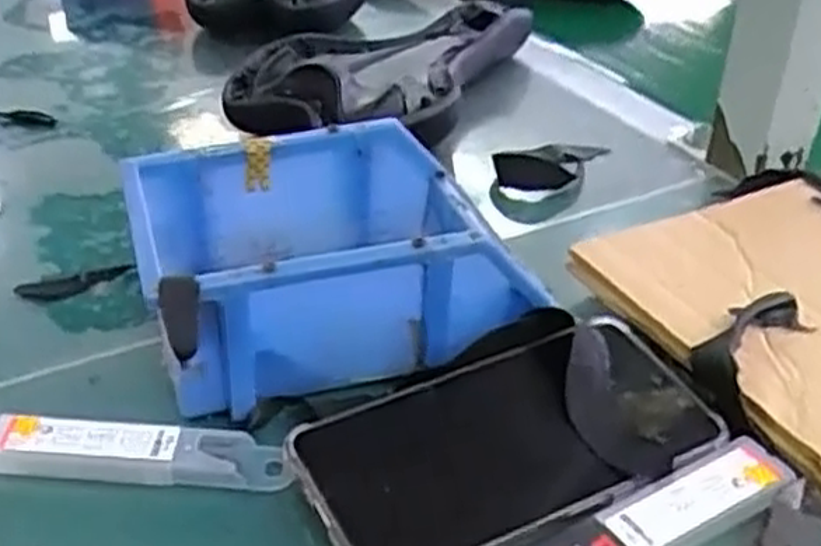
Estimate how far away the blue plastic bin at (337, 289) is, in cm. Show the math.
Edges: (172, 388), (547, 289)
Real span ≈ 18.0 cm
Span in the image = √((547 - 172)² + (388 - 289)²) = 388 px
Focal length ≈ 960 px
Depth = focal length · real span / span in the image = 960 · 18.0 / 388 = 44.5 cm
